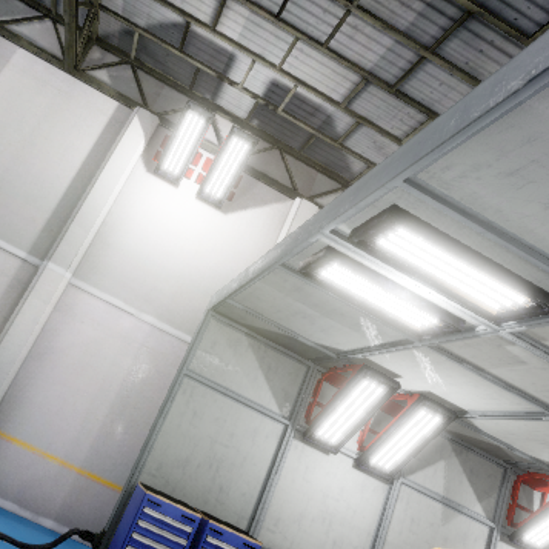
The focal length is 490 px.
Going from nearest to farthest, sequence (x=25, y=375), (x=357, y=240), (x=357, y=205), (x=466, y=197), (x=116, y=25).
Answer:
(x=466, y=197) → (x=357, y=205) → (x=357, y=240) → (x=25, y=375) → (x=116, y=25)

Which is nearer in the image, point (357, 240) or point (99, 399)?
point (357, 240)

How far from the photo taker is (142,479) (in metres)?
6.79

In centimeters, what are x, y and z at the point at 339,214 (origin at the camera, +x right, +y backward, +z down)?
(50, -429, -49)

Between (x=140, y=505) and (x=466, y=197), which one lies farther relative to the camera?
(x=140, y=505)

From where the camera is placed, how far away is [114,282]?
926 cm

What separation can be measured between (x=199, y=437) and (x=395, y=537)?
360cm

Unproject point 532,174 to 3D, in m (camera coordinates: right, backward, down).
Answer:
(1.50, -3.28, -0.59)

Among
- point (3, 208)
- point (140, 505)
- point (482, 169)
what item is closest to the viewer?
point (482, 169)

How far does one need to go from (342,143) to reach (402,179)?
25.5ft

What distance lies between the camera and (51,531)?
7638mm

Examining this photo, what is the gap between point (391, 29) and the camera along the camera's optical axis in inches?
328

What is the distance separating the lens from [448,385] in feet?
23.0

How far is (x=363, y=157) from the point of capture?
11.2m

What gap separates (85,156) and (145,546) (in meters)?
7.35

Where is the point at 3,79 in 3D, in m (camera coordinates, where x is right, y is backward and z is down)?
(-5.53, -9.41, -3.98)

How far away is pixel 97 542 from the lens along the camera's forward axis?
6362 mm

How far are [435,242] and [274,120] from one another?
25.7 feet

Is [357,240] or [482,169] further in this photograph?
[357,240]

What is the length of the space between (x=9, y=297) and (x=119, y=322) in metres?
2.06

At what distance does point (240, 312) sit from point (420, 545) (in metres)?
4.77

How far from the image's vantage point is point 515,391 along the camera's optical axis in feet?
20.7

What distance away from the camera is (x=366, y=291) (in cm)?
521
